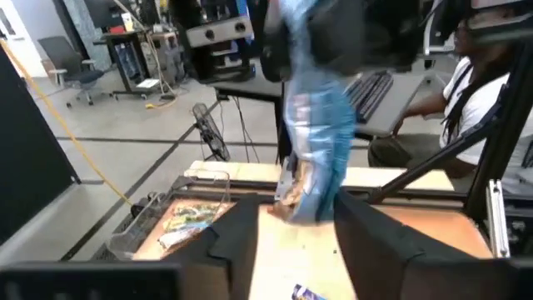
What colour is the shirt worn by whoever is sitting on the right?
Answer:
White
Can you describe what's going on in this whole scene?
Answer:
A gripper is holding a crinkly, shiny blue package over a light-coloured table, with a clear bin of wrapped items to the left. Behind it, someone sits at a desk with a keyboard on the right, and there is an office chair and a desk with equipment further back on a grey floor.
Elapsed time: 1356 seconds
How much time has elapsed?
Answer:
1356 seconds
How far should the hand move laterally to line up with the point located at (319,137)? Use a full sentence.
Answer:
I need to move sideways to line up with the point located at (319,137), and the move is 0.8cm right.
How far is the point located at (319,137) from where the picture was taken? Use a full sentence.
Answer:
Seen from the camera, the point located at (319,137) lies at a depth of 9.7cm.
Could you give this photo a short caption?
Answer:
A robot gripper holds a shiny blue wrapper above a work table in a lab-like room.
